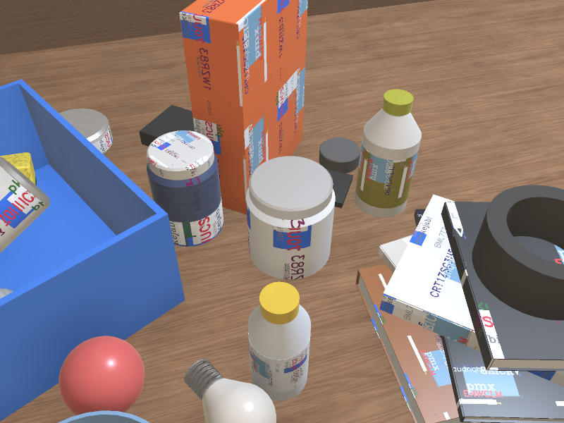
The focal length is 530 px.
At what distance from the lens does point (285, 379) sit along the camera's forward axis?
0.43 m

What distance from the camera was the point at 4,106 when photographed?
1.992 feet

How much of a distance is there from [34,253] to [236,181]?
23.0cm

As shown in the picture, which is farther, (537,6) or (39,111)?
(537,6)

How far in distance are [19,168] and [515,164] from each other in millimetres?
589

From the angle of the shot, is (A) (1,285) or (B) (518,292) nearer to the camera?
(B) (518,292)

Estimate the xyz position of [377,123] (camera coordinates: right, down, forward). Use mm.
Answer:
(100, -92, 558)

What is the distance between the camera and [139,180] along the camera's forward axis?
667mm

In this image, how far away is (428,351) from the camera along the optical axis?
46.6cm

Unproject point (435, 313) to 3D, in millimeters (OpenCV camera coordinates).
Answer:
(128, 85, 443)

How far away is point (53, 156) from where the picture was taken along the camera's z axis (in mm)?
647

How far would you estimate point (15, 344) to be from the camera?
1.346ft

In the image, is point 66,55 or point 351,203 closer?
point 351,203

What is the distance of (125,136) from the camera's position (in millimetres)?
735

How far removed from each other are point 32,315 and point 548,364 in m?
0.39

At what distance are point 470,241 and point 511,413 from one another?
14.7 cm

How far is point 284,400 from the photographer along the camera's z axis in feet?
1.50
